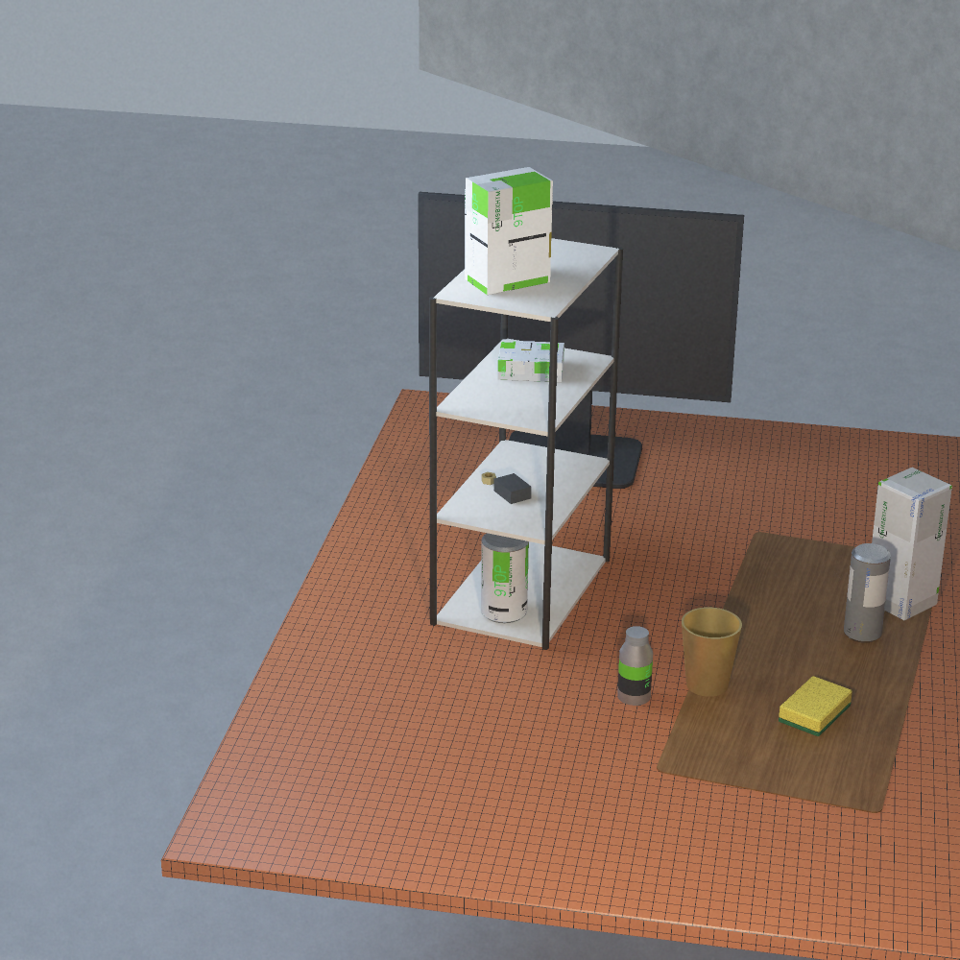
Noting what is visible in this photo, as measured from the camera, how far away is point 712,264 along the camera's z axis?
10.488 feet

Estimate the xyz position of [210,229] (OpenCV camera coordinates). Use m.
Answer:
(-0.846, -0.785, 6.543)

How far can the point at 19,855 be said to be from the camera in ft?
12.29

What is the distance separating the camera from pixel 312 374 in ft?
18.33

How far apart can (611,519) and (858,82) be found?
3822 mm

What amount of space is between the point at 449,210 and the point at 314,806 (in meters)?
1.07

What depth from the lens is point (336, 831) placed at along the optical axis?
8.265 feet

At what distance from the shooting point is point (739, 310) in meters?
6.00

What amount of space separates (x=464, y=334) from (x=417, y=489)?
259 millimetres

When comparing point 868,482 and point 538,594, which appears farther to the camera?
point 868,482

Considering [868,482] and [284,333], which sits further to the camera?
[284,333]

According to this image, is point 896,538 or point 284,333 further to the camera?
point 284,333

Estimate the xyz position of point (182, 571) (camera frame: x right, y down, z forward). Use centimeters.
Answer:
(-66.3, 20.5, 465.0)

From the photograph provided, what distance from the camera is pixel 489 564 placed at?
114.13 inches

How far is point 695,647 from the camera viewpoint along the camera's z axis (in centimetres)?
274.7

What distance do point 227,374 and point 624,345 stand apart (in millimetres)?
2470

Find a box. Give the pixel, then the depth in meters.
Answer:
[527, 361], 2.866 meters

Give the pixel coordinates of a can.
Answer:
(504, 578)

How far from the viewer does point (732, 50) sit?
22.559 ft
